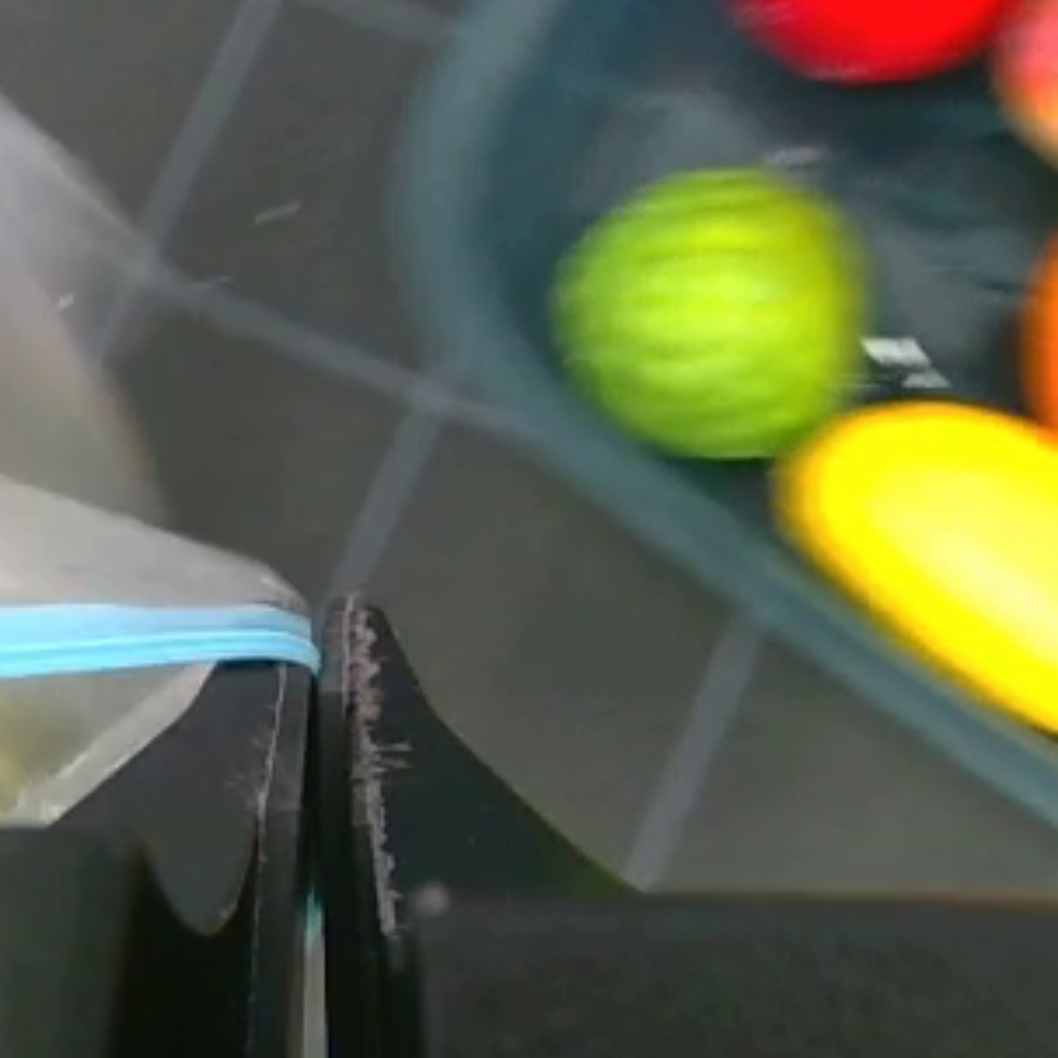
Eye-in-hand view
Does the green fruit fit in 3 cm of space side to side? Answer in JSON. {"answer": false}
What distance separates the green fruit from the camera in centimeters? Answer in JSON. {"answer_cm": 33.1}
